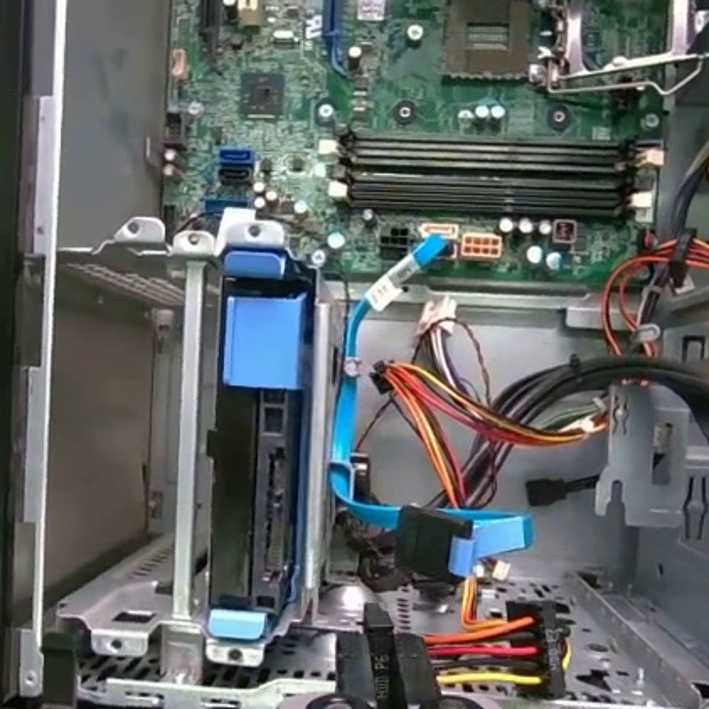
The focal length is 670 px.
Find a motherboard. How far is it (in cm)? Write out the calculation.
Position in the image: (379, 120)
Edge pixels: (165, 140), (661, 140)
Apparent size = 661 - 165 = 496 px
True size ~ 23.5 cm
Distance from the camera = focal length * true size / apparent size = 670 * 23.5 / 496 = 31.7 cm
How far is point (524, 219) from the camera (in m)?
0.313
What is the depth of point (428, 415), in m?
0.283
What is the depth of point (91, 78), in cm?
26.0
